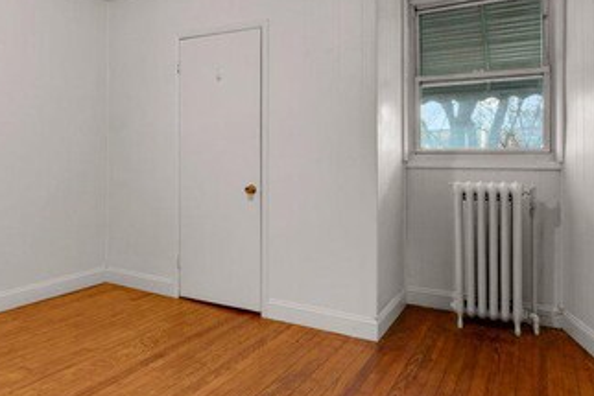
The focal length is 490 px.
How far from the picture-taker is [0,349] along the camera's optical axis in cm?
292

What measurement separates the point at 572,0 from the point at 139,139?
11.6ft

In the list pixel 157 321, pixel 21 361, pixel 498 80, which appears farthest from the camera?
pixel 498 80

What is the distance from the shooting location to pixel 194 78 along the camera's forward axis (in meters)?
4.20

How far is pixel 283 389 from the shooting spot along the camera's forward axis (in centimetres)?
281

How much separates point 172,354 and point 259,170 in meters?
1.59

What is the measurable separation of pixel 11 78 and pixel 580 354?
14.7 ft

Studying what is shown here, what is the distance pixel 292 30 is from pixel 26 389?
3.04 m

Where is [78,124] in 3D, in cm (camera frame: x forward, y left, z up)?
(426, 206, 69)

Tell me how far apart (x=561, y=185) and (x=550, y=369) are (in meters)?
1.43

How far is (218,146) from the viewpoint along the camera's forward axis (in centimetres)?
414

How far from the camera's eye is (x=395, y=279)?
4271 millimetres

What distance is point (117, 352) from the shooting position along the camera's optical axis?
305 cm

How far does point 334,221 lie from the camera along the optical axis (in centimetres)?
378

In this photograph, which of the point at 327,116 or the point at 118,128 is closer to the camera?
the point at 327,116

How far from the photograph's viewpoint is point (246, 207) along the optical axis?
4.08 metres

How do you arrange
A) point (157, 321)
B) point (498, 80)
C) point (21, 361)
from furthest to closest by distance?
1. point (498, 80)
2. point (157, 321)
3. point (21, 361)

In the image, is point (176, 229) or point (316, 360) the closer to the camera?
point (316, 360)

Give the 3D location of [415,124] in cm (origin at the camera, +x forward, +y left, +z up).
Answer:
(454, -95, 65)

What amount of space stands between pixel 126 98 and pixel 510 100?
10.8ft

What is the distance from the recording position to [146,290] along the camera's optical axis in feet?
14.7

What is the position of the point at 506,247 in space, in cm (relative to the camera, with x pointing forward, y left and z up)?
(404, -142, -34)
